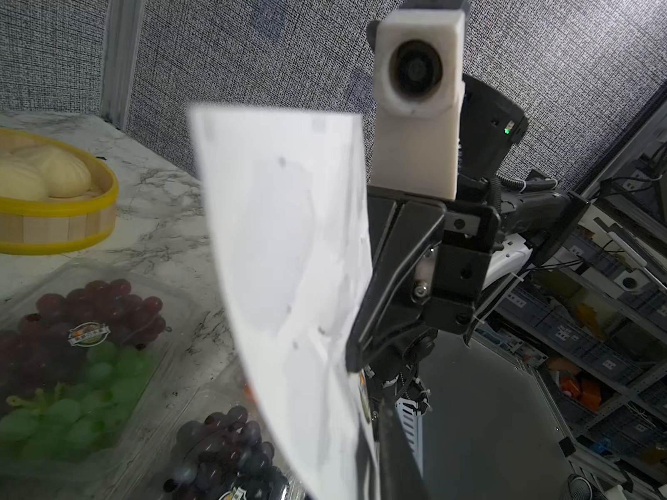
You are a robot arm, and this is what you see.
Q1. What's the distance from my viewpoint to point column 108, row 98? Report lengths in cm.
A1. 68.5 centimetres

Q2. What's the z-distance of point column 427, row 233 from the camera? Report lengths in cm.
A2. 11.7 centimetres

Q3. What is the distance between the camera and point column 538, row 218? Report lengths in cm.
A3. 35.9 centimetres

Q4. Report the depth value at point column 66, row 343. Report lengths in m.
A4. 0.241 metres

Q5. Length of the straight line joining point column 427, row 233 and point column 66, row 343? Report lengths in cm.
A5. 28.8 centimetres

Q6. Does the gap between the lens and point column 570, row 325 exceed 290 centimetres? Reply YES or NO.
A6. NO

